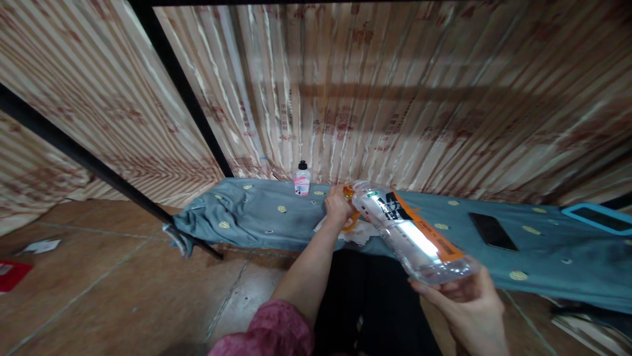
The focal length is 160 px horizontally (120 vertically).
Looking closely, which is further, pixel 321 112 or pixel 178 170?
pixel 178 170

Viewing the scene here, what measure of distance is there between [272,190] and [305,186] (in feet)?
0.523

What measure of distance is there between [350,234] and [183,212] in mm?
574

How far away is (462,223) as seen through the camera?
55.9 cm

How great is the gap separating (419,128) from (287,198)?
830mm

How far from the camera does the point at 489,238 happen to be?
2.780 ft

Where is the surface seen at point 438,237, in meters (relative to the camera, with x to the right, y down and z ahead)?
(0.169, 0.097, 0.209)

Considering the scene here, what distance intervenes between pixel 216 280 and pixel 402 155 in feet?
4.244

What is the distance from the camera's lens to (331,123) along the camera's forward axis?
0.831 meters

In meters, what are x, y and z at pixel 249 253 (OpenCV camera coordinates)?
(-0.331, 0.513, 0.853)

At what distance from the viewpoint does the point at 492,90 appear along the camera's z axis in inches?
24.79

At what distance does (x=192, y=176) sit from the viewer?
1.444 m

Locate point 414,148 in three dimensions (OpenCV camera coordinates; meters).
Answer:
(0.593, -0.254, 0.901)

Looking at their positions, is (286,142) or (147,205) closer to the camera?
(147,205)

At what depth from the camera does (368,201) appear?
0.283 m

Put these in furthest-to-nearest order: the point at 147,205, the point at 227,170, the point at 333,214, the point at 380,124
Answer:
the point at 380,124
the point at 227,170
the point at 147,205
the point at 333,214

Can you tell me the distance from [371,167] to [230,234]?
861 millimetres

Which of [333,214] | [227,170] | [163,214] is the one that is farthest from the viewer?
[227,170]

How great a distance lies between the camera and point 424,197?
668 mm

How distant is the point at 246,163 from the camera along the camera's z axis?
1.258 meters

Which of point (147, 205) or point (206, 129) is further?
point (206, 129)

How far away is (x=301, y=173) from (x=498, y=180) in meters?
1.279

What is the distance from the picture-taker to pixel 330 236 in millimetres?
315
